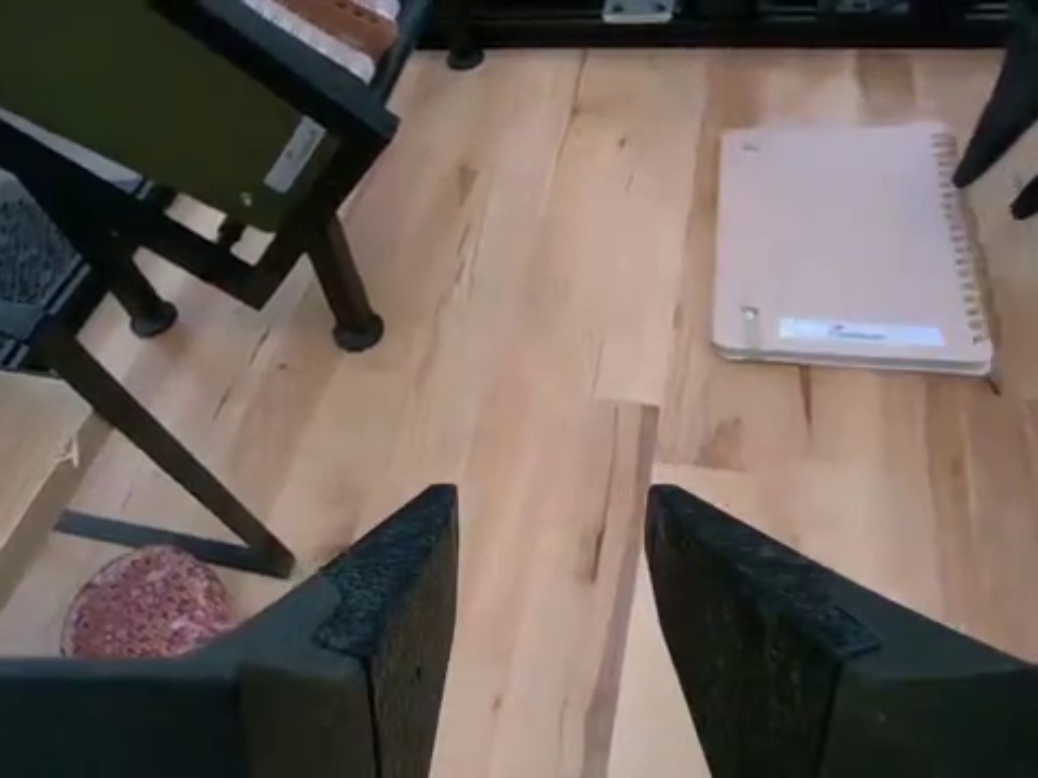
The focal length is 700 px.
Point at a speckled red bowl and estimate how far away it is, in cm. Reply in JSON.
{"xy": [150, 608], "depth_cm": 27.9}
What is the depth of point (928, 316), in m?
0.344
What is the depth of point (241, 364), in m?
0.403
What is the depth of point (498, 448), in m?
0.348
